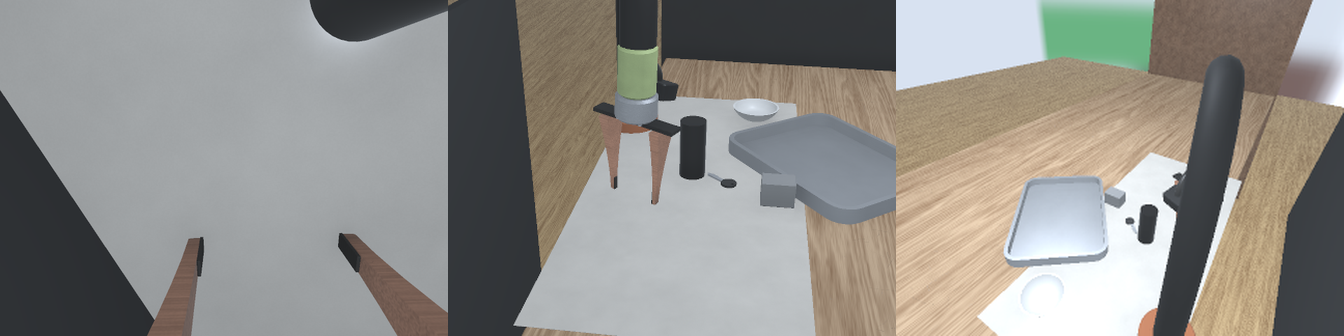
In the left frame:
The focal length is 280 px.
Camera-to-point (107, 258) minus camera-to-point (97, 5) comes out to 51.3 centimeters.
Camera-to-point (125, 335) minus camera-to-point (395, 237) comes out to 44.9 centimeters.
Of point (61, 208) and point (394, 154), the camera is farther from point (61, 208).
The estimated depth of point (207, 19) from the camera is 10.9 centimeters.
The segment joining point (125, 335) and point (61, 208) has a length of 28.7 centimeters.
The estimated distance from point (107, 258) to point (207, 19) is 62.5 centimeters.
